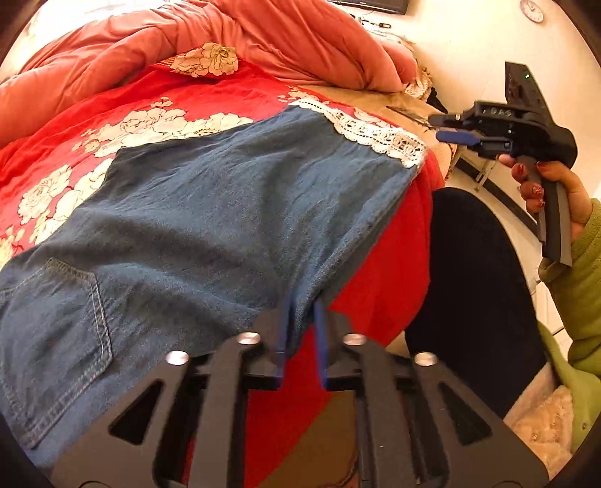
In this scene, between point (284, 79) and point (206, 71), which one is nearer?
point (206, 71)

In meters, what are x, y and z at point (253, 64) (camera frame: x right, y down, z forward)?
(-0.120, -0.451, 0.462)

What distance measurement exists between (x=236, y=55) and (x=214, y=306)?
627 millimetres

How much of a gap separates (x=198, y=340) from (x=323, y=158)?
0.174 m

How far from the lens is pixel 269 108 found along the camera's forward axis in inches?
12.69

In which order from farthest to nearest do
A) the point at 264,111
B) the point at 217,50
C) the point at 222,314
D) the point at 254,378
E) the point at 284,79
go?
the point at 284,79, the point at 217,50, the point at 264,111, the point at 222,314, the point at 254,378

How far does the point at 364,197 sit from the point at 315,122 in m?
0.115

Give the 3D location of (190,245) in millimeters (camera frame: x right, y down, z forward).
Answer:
(-66, 3, 129)

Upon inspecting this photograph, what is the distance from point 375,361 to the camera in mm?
65

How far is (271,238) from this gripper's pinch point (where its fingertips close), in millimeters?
41

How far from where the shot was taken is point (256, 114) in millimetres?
306

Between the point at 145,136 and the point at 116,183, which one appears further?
the point at 145,136

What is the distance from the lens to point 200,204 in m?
0.150

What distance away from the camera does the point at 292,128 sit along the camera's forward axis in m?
0.211

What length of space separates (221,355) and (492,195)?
236.3cm

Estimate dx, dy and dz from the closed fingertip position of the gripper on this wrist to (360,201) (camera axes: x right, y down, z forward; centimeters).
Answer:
(4.4, -6.3, 3.1)

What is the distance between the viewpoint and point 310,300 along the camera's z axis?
0.111 m

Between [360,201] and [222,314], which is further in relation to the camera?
[360,201]

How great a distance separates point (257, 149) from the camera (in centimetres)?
19.0

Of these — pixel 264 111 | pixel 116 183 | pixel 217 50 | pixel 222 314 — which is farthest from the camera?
pixel 217 50

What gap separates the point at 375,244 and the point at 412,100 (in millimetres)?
829

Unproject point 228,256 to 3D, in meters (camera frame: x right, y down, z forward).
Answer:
(-0.041, 0.009, 0.128)

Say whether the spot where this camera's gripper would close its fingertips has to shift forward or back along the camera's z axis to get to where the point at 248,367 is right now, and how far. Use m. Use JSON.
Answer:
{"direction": "back", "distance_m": 0.063}

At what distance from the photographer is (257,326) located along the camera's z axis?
0.088 m

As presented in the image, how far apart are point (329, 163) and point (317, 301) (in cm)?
12.9

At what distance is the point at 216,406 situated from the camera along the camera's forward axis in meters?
0.048

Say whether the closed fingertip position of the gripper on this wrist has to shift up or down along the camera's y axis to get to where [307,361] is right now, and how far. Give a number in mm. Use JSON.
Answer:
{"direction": "down", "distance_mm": 29}
